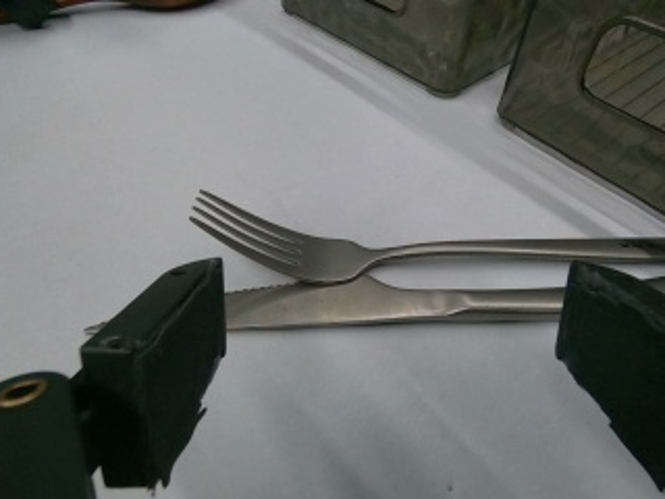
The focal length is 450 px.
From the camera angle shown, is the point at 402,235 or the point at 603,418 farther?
the point at 402,235

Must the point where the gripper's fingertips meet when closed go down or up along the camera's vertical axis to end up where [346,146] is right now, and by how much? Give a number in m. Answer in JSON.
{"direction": "up", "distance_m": 0.055}

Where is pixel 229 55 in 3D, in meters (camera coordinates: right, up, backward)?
(-0.061, 0.115, -0.268)

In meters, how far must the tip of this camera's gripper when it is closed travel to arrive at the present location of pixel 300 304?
0.051

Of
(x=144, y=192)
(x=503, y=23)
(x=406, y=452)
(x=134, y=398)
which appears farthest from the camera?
(x=503, y=23)

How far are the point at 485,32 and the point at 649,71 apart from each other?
0.105 m

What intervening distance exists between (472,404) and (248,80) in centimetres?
20.2

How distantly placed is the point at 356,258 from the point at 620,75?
195mm

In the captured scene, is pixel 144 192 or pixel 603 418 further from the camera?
pixel 144 192

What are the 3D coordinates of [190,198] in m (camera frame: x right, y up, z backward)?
(-0.060, 0.021, -0.192)

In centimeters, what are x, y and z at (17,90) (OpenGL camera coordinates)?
(-17.1, 8.7, -25.0)

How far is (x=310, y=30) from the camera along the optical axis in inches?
11.25

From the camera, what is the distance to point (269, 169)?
0.662 feet

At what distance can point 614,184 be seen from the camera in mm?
185

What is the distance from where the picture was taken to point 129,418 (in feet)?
0.205

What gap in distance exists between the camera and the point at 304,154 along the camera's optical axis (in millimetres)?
207

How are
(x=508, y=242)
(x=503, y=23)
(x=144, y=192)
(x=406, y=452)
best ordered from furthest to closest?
(x=503, y=23) → (x=144, y=192) → (x=508, y=242) → (x=406, y=452)

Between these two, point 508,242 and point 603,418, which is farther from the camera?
point 508,242

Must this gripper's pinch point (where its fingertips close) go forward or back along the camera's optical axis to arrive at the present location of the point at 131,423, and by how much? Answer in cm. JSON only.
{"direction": "back", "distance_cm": 4.9}

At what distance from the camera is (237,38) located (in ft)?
0.924

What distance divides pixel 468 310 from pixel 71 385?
0.390 ft

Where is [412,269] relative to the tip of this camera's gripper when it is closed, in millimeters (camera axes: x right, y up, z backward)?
(17, -1, -53)

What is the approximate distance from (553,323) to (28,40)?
0.337 metres

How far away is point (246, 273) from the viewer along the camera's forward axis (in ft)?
0.542

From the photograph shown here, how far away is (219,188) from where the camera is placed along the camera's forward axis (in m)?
0.195

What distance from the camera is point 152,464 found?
2.56 inches

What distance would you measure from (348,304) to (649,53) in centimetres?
24.9
